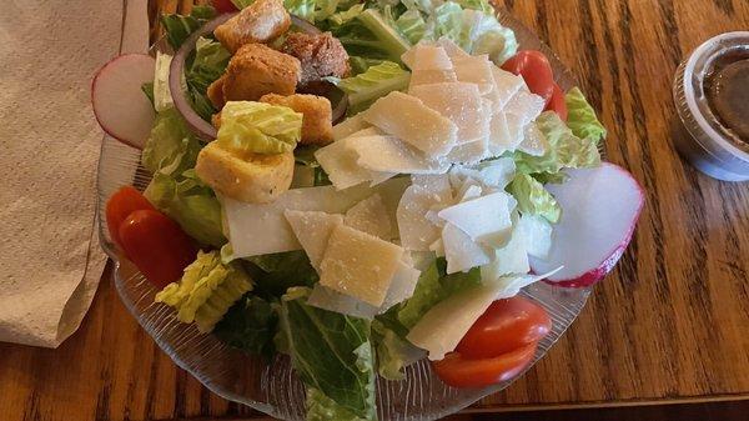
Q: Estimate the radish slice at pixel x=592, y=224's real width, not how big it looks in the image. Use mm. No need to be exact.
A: Just about 34 millimeters.
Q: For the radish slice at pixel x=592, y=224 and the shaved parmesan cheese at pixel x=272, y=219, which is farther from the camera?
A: The radish slice is more distant.
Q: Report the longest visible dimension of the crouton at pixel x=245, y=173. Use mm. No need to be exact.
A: Probably 28 millimeters.
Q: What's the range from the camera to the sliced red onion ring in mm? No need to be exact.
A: I'd say 383 millimeters.
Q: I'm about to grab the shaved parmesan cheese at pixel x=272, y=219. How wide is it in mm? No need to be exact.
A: My estimate is 18 millimeters.
